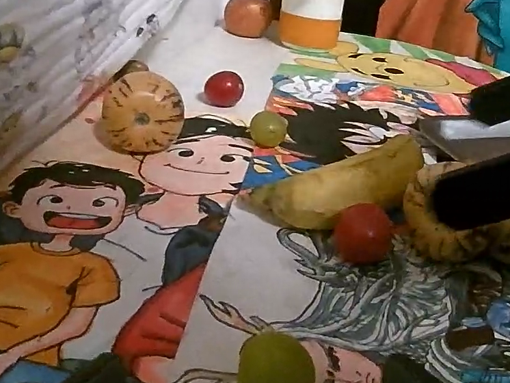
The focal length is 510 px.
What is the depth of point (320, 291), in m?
0.215
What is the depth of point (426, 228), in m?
0.236
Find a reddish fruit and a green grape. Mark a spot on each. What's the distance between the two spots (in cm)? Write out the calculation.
Reddish fruit: pixel (360, 234), depth ≈ 22.9 cm
Green grape: pixel (277, 373), depth ≈ 15.7 cm
Gap across the image ≈ 6.1 cm
Depth gap = 22.9 - 15.7 = 7.2 cm
Distance = sqrt(gap across the image^2 + depth gap^2) = sqrt(6.1^2 + 7.2^2) = 9.4 cm
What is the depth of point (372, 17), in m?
0.851
